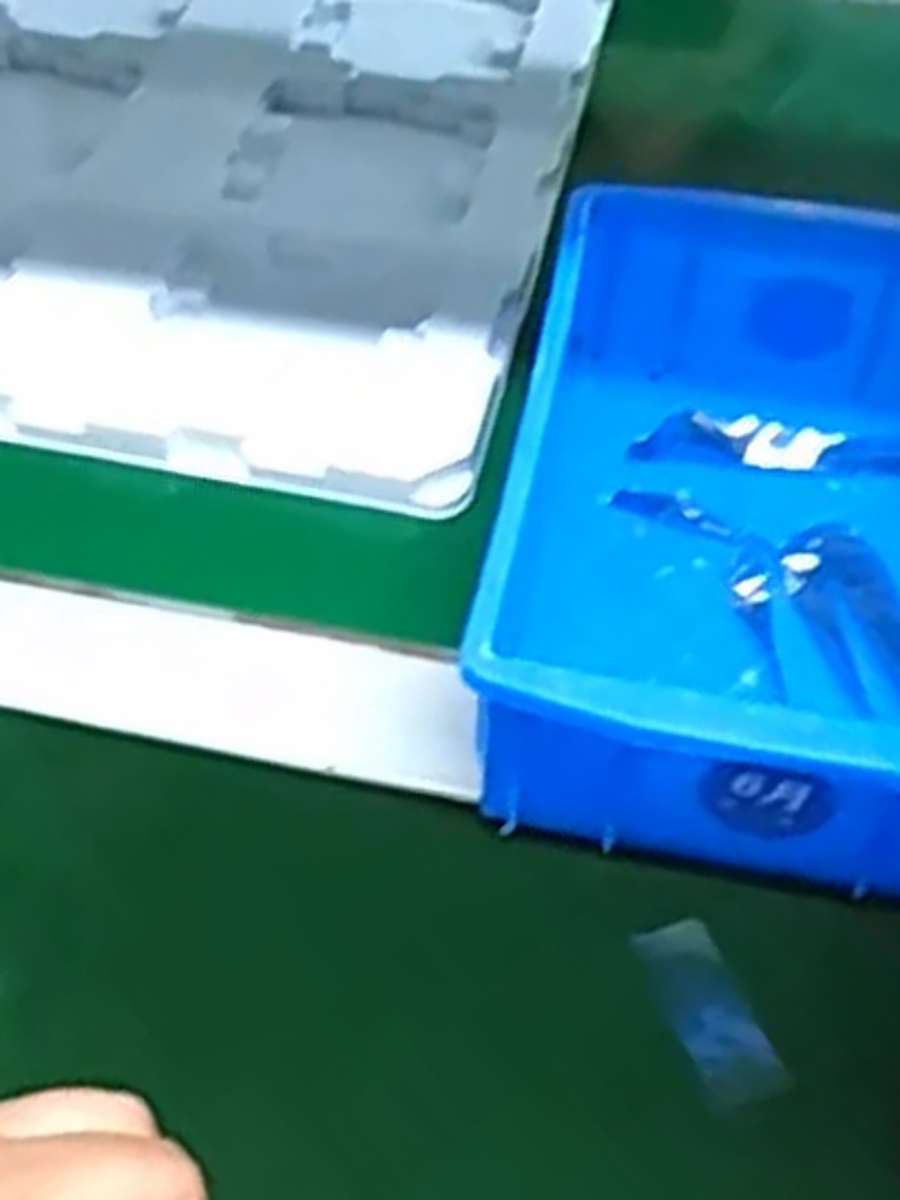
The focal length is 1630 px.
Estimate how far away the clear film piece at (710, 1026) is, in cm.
36.3
